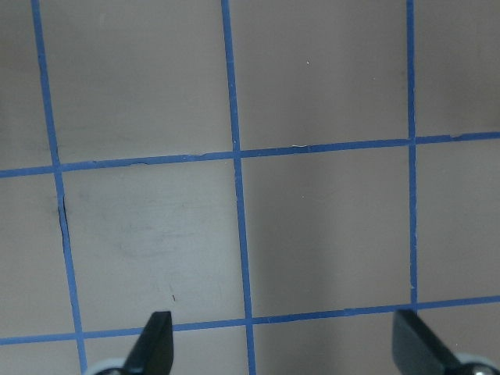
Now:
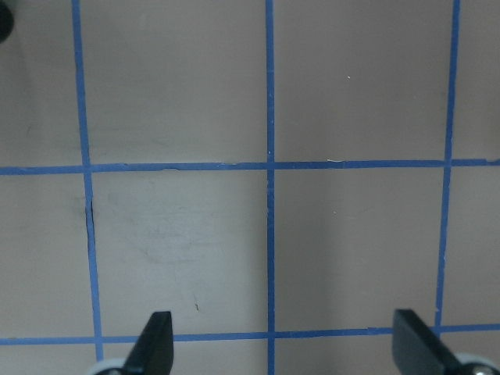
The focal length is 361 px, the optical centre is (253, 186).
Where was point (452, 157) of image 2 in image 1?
[416, 135]
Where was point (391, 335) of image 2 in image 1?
[368, 315]
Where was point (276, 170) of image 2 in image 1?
[242, 159]
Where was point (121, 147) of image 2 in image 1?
[89, 145]
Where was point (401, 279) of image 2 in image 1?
[374, 259]
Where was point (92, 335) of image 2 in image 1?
[73, 331]
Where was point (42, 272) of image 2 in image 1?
[20, 272]
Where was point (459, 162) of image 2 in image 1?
[424, 140]
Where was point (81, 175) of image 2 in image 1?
[52, 175]
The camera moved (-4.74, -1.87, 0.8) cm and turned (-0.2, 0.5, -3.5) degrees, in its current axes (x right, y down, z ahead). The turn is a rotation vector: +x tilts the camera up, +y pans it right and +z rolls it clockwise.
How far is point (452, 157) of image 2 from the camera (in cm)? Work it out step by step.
In image 1: (416, 135)
Lens distortion: small
With the camera's turn undone = (416, 135) rotated by (0.2, -0.5, 3.5) degrees = (415, 144)
Shift in x = 415 - 452 = -37 px
Pixels from centre = 415 - 253 = 162 px
Depth = (focal length * move right - pixels from centre * move ahead) / shift = (361 * (-4.74) - 162 * 0.8) / (-37) = (-1711.14 - 129.6) / (-37) = -1840.74 / (-37) = 49.7 cm
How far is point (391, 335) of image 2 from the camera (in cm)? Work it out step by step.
In image 1: (368, 315)
Lens distortion: small
With the camera's turn undone = (368, 315) rotated by (0.2, -0.5, 3.5) degrees = (356, 320)
Shift in x = 356 - 391 = -35 px
Pixels from centre = 356 - 253 = 103 px
Depth = (focal length * move right - pixels from centre * move ahead) / shift = (361 * (-4.74) - 103 * 0.8) / (-35) = (-1711.14 - 82.4) / (-35) = -1793.54 / (-35) = 51.2 cm
